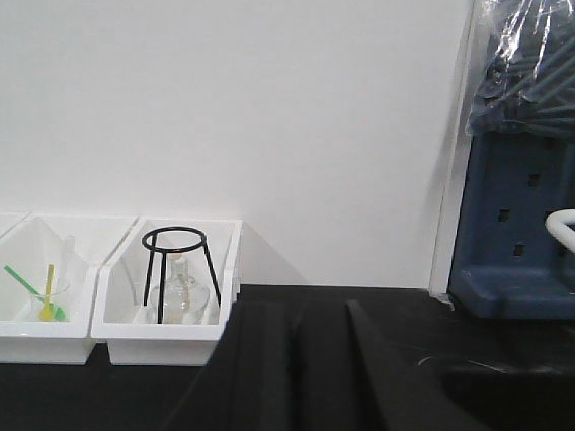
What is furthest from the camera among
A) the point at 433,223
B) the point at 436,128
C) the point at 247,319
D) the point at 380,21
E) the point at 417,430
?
the point at 433,223

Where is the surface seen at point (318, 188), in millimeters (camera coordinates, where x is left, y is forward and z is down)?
(-47, 767, -41)

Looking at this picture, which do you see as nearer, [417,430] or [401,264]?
[417,430]

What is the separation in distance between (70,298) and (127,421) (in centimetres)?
23.5

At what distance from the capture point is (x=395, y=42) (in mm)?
697

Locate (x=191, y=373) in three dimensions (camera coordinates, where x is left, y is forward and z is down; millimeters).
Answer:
(114, 602, 189)

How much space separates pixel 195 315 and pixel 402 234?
1.135 ft

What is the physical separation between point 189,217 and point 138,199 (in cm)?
8.1

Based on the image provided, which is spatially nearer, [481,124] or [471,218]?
[481,124]

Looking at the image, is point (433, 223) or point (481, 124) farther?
point (433, 223)

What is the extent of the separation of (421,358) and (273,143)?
0.363 metres

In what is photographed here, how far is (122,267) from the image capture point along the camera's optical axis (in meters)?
0.648

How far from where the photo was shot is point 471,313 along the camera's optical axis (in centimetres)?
75.3

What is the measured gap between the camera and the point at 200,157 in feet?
2.443

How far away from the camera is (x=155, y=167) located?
2.454 feet

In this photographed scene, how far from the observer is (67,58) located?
2.264 ft

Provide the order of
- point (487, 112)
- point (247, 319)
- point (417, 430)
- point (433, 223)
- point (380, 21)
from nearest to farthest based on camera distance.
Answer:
point (417, 430)
point (247, 319)
point (487, 112)
point (380, 21)
point (433, 223)

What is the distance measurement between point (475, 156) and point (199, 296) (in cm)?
44.4

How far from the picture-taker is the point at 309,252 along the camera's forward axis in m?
0.804

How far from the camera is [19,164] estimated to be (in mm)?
739

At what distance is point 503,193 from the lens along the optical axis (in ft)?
2.449

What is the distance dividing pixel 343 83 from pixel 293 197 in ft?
0.614

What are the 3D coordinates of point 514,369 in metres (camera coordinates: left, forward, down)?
(-0.288, 0.639, 0.196)
